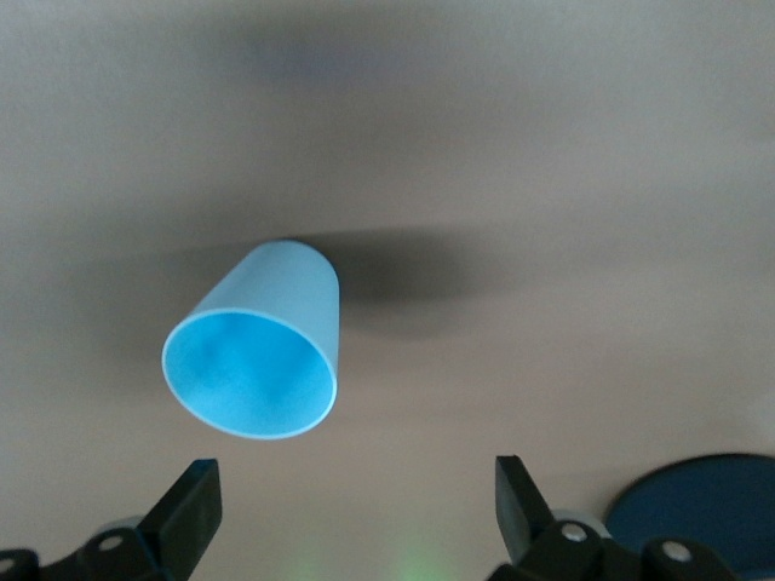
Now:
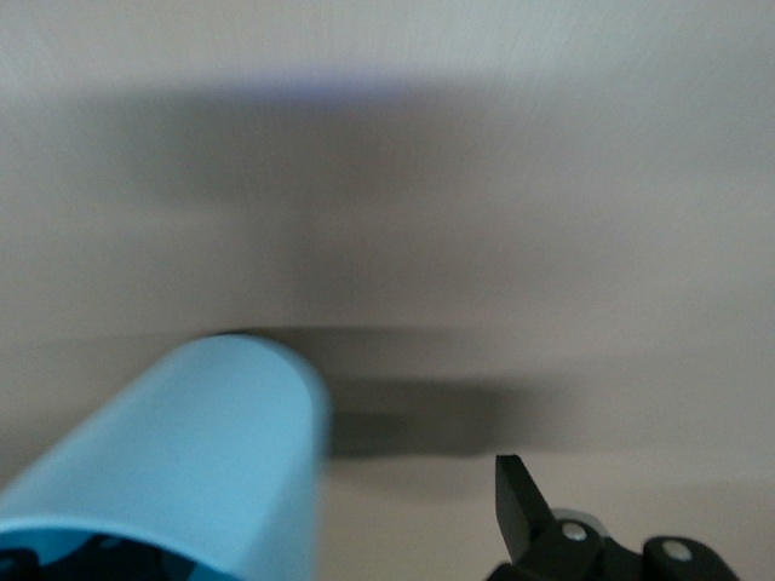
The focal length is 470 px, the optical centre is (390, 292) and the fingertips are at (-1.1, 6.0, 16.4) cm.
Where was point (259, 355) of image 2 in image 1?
[305, 251]
